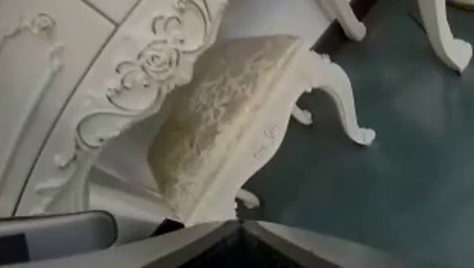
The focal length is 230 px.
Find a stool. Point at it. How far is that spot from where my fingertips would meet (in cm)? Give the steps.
Where the fingertips would meet: pixel (226, 219), depth: about 10.7 cm
Stool: pixel (224, 107), depth: about 35.1 cm
Forward = object depth - fingertip depth = 35.1 - 10.7 = 24.4 cm
Right of the fingertips: about -1.8 cm
Down from the fingertips: about -6.0 cm
Straight-line distance = sqrt(forward^2 + right^2 + down^2) = sqrt(24.4^2 + (-1.8)^2 + (-6.0)^2) = 25.2 cm
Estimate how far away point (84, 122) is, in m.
0.216
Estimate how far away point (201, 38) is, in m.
0.230
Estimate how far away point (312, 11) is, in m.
0.732
